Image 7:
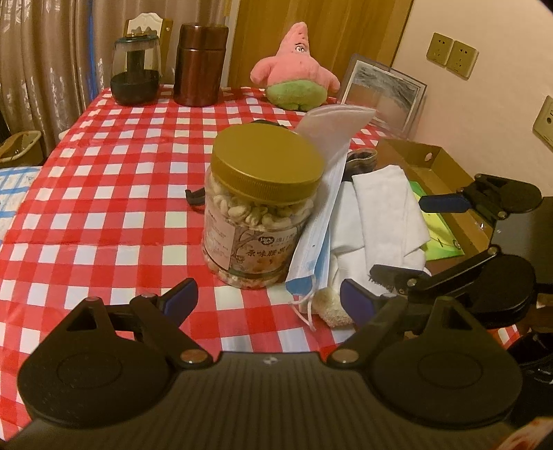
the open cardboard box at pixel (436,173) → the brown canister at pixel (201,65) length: 23.6 in.
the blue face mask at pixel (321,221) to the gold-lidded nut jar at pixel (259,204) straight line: 2.3 in.
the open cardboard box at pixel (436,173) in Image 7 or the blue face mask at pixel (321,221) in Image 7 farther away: The open cardboard box.
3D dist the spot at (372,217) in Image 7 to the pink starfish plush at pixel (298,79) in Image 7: 17.7 in.
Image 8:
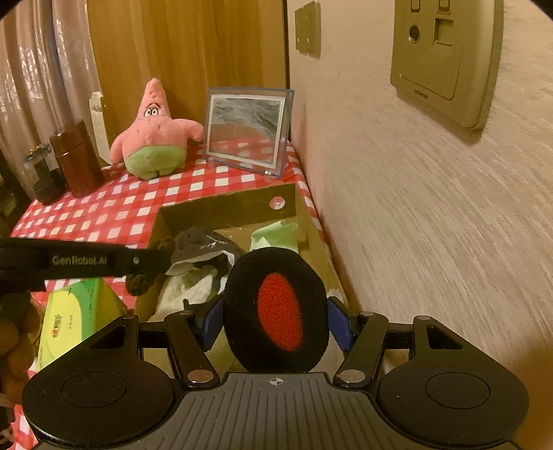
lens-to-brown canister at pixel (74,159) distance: 19.3 in.
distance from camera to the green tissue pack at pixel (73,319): 8.1 in.
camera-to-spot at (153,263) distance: 6.7 in.
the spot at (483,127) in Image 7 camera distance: 16.2 in.
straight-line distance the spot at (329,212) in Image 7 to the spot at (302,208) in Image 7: 1.0 in.
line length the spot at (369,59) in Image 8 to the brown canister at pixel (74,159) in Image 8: 26.7 in.
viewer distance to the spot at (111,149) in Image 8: 20.4 in.
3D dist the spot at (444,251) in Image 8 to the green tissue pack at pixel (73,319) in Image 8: 13.2 in.
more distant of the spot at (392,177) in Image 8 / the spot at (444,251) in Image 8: The spot at (392,177) in Image 8.
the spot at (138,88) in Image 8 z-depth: 20.7 in.
